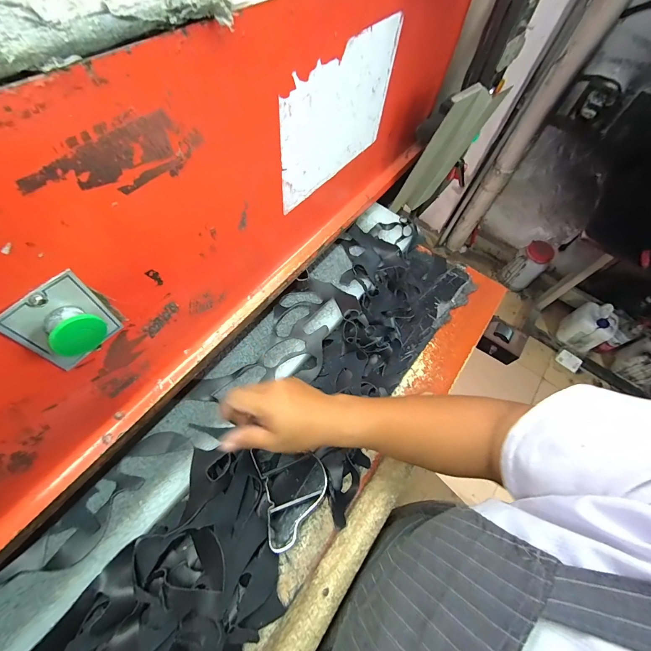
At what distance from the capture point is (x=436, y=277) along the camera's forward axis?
2.139ft

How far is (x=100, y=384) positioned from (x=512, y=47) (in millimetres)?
970

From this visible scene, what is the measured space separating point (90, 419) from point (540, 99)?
1.823m

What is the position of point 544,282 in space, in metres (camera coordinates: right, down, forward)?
(1.352, -0.263, 1.968)

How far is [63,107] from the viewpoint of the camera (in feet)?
0.605

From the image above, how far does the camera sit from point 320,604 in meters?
0.356

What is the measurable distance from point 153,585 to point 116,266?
0.384m

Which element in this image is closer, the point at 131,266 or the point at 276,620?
the point at 131,266

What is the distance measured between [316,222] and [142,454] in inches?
20.17

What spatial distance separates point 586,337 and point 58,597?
218.0 cm

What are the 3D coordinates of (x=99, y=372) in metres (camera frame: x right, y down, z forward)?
(-0.235, 0.048, 0.330)

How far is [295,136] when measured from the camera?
36.8 cm

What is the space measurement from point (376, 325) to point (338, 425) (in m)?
0.265

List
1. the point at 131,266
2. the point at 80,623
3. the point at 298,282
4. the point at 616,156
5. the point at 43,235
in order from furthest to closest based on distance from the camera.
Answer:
1. the point at 616,156
2. the point at 298,282
3. the point at 80,623
4. the point at 131,266
5. the point at 43,235

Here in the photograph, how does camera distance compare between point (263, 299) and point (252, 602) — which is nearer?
point (252, 602)

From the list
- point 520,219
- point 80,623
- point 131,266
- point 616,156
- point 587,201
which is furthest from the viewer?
point 520,219

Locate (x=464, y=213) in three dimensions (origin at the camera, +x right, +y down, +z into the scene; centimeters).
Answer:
(82.7, -66.7, 189.4)

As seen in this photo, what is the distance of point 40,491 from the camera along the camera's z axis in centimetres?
34.8

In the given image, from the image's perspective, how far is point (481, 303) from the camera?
62.8 cm

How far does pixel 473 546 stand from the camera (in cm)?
22.5

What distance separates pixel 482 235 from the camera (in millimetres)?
2061

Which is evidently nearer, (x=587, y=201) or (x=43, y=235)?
(x=43, y=235)

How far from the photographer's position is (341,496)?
17.26 inches
